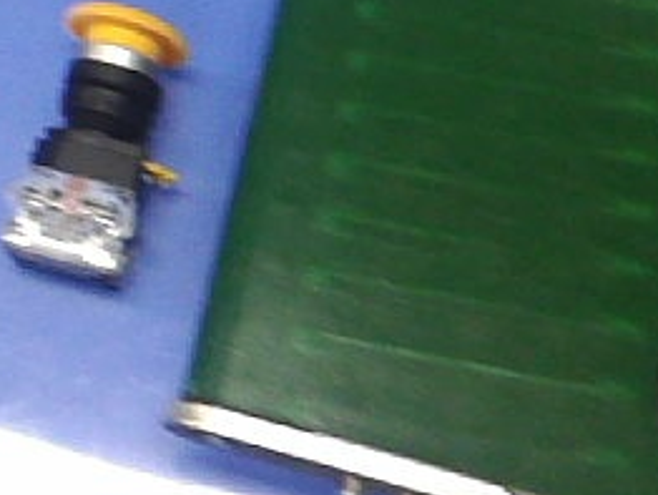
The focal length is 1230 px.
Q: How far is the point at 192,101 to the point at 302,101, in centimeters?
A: Around 7.5 centimeters, point to point.
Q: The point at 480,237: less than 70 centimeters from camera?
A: yes
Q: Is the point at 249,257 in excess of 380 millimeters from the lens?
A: no
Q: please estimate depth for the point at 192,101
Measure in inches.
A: Looks like 14.7 inches.
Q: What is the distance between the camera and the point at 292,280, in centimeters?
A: That's 29.2 centimeters.
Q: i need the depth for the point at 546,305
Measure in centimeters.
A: Close to 29.8 centimeters.
